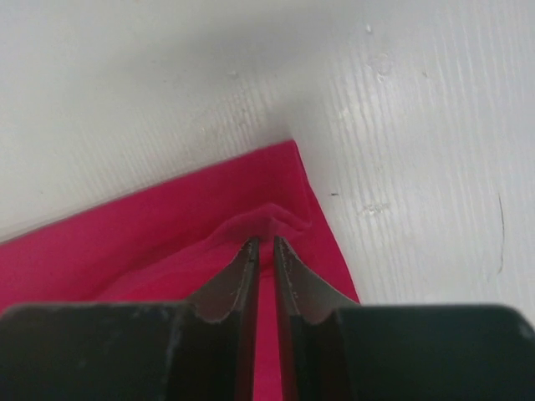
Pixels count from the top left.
Which way must you shift to be aligned with the pink fabric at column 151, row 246: left or right? Left.
Determine if the end effector, advanced 4 centimeters along its pointing direction, would still be short of the pink fabric. No.
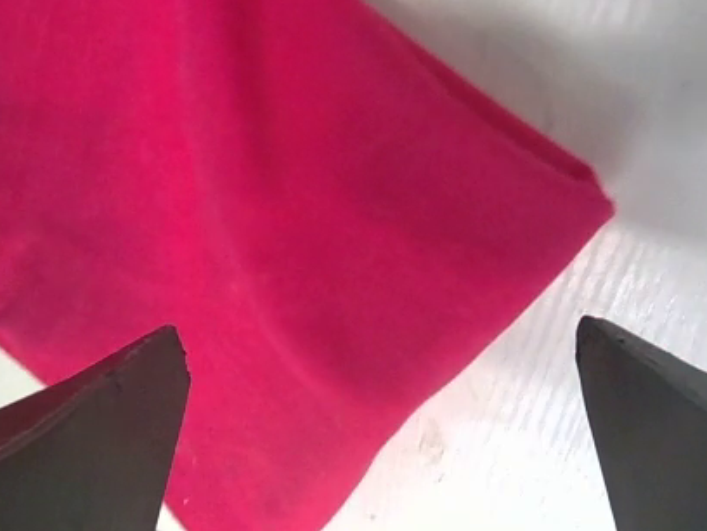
Which way must you shift to be aligned with the fabric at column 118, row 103: left or right? Left.
Determine if the end effector, advanced 4.3 centimeters along its pointing direction, would still be short of the fabric. Yes.
